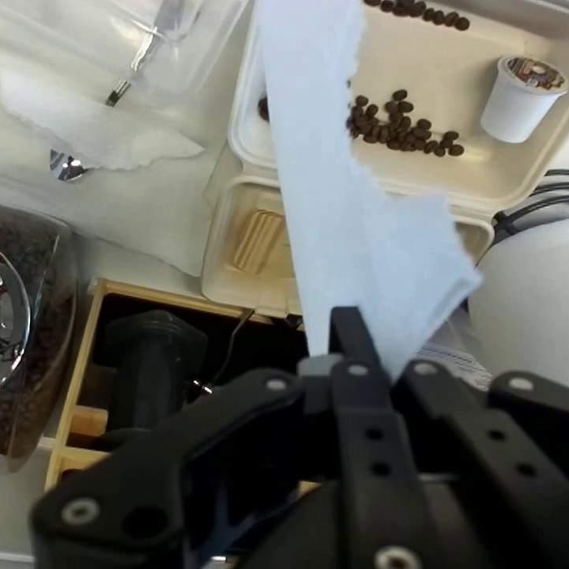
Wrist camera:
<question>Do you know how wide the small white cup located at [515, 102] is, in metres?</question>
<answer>Approximately 0.041 metres.</answer>
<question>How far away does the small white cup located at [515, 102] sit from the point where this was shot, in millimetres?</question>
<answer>Approximately 404 millimetres.</answer>
